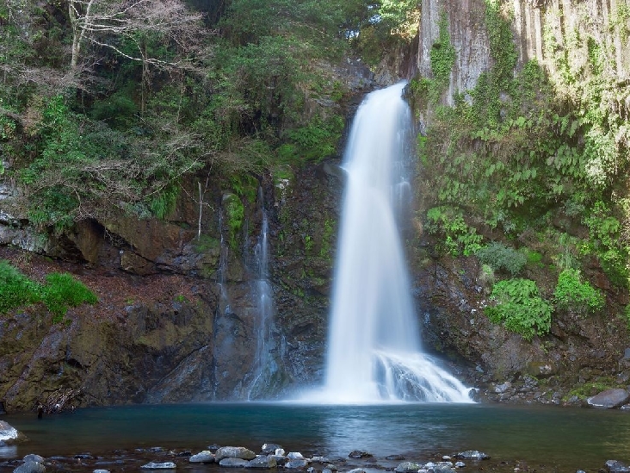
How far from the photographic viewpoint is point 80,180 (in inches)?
681

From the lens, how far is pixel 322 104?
24.7 meters

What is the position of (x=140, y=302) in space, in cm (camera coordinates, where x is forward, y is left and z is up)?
(1654, 501, -191)

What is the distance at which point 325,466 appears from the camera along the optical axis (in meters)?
7.82

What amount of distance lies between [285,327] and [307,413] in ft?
18.1

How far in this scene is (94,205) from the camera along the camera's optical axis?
1727cm

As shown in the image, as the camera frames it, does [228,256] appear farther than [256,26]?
No

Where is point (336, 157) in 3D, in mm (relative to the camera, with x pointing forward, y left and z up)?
(22720, -859, 3107)

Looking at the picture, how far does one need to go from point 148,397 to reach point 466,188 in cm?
1272

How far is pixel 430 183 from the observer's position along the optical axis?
70.4 feet

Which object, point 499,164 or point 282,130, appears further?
point 282,130

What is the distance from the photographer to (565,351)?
57.6ft

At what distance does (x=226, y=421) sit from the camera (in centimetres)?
1208

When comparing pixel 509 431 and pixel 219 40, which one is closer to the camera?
pixel 509 431

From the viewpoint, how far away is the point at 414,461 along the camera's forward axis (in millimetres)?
8165

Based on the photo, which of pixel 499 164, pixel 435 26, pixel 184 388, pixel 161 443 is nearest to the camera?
pixel 161 443

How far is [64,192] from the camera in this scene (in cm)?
1691

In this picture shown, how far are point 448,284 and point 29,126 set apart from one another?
45.9 feet

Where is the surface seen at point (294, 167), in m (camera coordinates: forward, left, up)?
(22.22, 0.78, 2.65)

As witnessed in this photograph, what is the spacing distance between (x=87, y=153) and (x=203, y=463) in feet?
41.9

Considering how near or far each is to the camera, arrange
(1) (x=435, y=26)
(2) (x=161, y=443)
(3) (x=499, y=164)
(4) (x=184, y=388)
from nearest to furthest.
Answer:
1. (2) (x=161, y=443)
2. (4) (x=184, y=388)
3. (3) (x=499, y=164)
4. (1) (x=435, y=26)

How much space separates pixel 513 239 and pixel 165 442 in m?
14.6

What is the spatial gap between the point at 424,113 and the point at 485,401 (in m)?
11.6
